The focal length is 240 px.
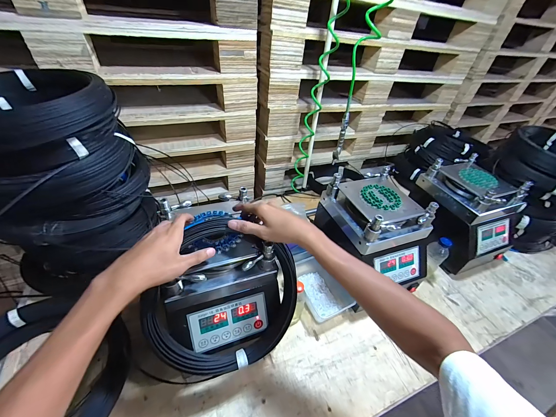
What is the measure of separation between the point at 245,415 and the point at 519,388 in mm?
1921

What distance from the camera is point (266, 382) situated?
53.2 centimetres

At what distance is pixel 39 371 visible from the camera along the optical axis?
23.0 centimetres

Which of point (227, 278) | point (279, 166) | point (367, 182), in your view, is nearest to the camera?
point (227, 278)

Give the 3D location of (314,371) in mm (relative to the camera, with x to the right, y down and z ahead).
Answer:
(85, 383, 558)

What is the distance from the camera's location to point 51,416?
0.23 m

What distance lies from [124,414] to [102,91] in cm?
68.2

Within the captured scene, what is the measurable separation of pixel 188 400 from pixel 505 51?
2528 mm

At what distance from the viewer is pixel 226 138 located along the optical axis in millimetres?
923

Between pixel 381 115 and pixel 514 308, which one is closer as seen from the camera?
pixel 514 308

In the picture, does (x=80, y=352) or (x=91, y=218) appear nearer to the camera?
(x=80, y=352)

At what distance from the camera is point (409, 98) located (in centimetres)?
141.9

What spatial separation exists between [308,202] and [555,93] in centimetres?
227.7

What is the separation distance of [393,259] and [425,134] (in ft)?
2.74

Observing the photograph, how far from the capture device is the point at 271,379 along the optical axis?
0.54 metres

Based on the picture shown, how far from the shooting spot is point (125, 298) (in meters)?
0.30

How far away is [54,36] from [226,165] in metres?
0.58

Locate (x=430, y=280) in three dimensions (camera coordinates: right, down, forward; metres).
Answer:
(0.505, 0.238, 0.786)

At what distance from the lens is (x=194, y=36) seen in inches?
27.36

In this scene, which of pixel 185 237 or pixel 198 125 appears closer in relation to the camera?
pixel 185 237

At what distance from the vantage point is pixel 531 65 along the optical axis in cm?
143.0

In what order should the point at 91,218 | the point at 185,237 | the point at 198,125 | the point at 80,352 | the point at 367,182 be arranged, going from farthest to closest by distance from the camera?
the point at 198,125 > the point at 367,182 > the point at 91,218 > the point at 185,237 > the point at 80,352

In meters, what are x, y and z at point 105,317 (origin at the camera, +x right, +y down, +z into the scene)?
(-0.202, 0.128, 0.279)
